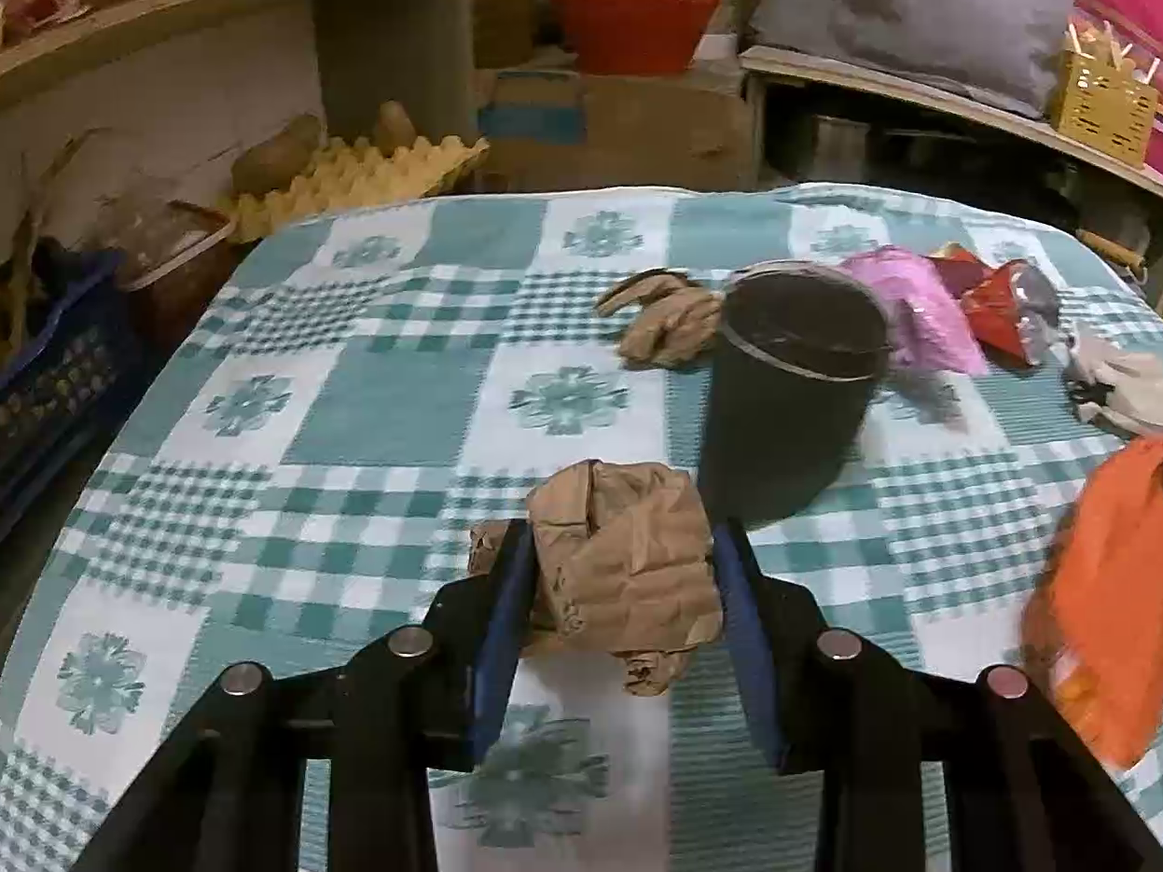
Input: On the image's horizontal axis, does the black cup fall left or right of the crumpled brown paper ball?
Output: Right
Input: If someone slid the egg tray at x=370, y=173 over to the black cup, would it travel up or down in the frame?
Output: Down
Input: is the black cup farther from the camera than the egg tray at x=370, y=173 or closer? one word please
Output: Closer
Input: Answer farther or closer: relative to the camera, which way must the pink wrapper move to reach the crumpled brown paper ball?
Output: Closer
